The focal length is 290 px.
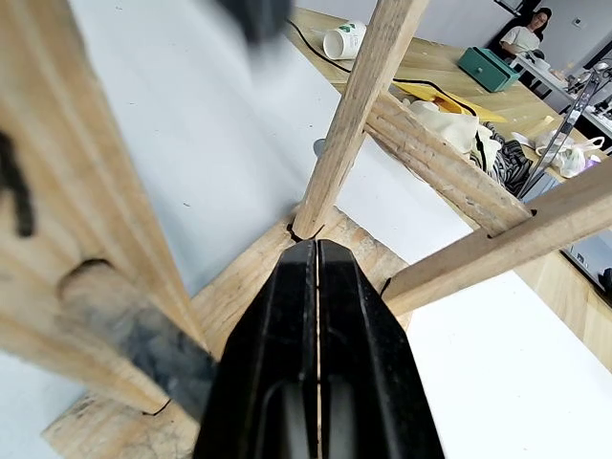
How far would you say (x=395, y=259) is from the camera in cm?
25.9

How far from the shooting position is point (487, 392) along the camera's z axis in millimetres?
239

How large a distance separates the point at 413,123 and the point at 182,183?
6.97 inches

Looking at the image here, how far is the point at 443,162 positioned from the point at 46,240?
0.163 metres

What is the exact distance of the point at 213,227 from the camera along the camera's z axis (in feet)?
0.728

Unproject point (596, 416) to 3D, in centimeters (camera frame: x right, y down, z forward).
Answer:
(27.6, 17.1, 27.3)

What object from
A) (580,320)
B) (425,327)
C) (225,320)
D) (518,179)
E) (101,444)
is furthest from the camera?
(518,179)

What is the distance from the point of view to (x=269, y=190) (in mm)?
265

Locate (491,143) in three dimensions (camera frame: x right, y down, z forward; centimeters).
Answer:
(28.3, -15.1, 45.6)

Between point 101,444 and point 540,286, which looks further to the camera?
point 540,286

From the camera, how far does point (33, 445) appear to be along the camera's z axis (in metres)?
0.126

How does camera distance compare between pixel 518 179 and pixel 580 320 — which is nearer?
pixel 580 320

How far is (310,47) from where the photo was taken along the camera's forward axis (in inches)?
19.23

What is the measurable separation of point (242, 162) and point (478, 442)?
0.971ft

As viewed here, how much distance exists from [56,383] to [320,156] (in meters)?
0.183

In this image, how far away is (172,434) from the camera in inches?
5.64

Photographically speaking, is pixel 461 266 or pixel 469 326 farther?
pixel 469 326

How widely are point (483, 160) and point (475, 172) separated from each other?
0.373m

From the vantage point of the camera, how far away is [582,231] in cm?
13.4

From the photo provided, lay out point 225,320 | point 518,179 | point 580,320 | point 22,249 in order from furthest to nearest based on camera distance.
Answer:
1. point 518,179
2. point 580,320
3. point 225,320
4. point 22,249

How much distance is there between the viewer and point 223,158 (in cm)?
26.5

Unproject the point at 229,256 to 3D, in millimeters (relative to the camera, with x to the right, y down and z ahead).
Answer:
(-60, 12, 214)

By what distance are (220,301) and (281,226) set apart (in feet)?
0.257
